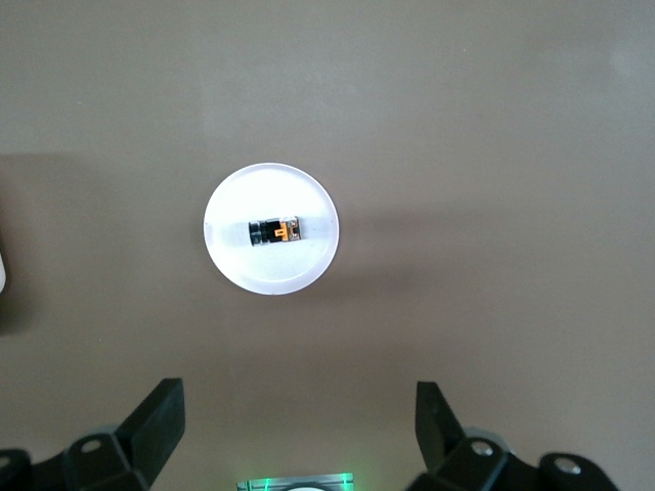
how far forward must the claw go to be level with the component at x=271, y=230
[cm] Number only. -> 36.7
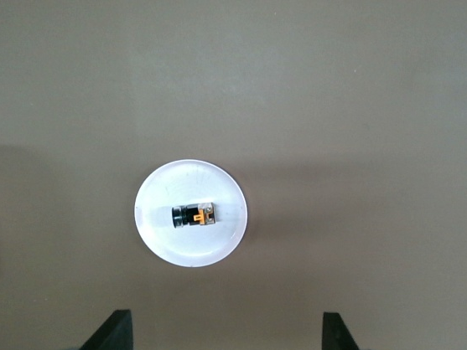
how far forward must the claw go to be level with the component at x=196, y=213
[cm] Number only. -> 35.6
